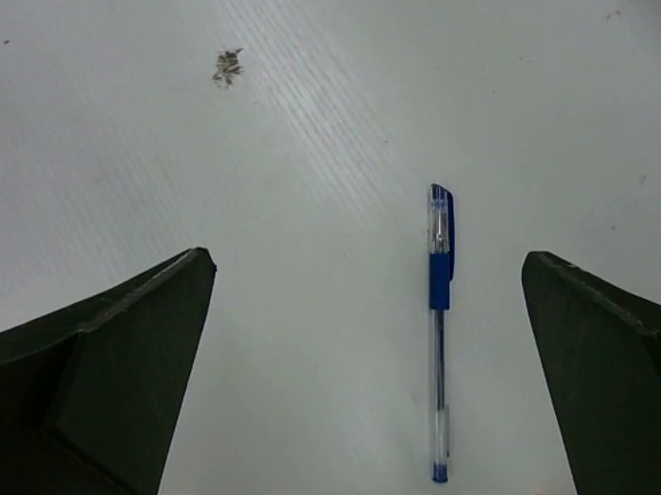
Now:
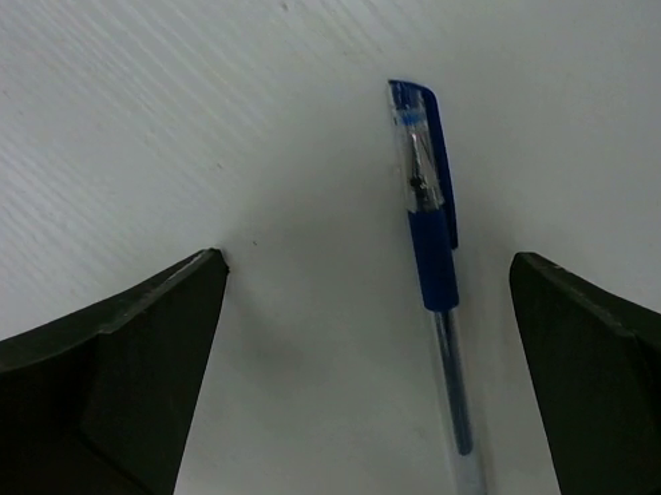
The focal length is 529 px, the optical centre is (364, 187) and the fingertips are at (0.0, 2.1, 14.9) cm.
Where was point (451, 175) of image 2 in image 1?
[454, 236]
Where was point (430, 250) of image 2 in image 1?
[438, 275]
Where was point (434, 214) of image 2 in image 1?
[443, 256]
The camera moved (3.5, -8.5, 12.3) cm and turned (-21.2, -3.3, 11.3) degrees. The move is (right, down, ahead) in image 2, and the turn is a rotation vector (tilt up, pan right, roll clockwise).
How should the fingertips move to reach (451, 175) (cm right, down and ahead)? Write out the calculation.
In image 1: (454, 236)
Lens distortion: small
With the camera's turn undone = (454, 236) rotated by (21.2, 3.3, -11.3) degrees = (479, 14)
Disparity in y = 14 − 175 = -161 px
Pixels from centre = 14 − 187 = -173 px
Depth = (focal length × move down − pixels from centre × move ahead) / disparity = (529 × (-8.5) − (-173) × 12.3) / (-161) = (-4496.5 − (-2127.9)) / (-161) = -2368.6 / (-161) = 14.7 cm
Right of the camera = (x − centre x) × depth / focal length = (451 − 364) × 14.7 / 529 = 2.4 cm
Down from the camera = (y − centre y) × depth / focal length = (175 − 187) × 14.7 / 529 = -0.3 cm
Offset = (right, down, depth) − fingertips = (2.4, -0.3, 14.7) − (0.0, 2.1, 14.9) = (2.4, -2.4, -0.2) cm
Between the fingers? no
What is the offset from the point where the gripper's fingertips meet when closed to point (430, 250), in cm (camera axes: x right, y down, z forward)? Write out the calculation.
In image 1: (438, 275)
Lens distortion: small
With the camera's turn undone = (438, 275) rotated by (21.2, 3.3, -11.3) degrees = (467, 58)
Disparity in y = 58 − 250 = -192 px
Pixels from centre = 58 − 187 = -129 px
Depth = (focal length × move down − pixels from centre × move ahead) / disparity = (529 × (-8.5) − (-129) × 12.3) / (-192) = (-4496.5 − (-1586.7)) / (-192) = -2909.8 / (-192) = 15.2 cm
Right of the camera = (x − centre x) × depth / focal length = (430 − 364) × 15.2 / 529 = 1.9 cm
Down from the camera = (y − centre y) × depth / focal length = (250 − 187) × 15.2 / 529 = 1.8 cm
Offset = (right, down, depth) − fingertips = (1.9, 1.8, 15.2) − (0.0, 2.1, 14.9) = (1.9, -0.3, 0.3) cm
Between the fingers? yes
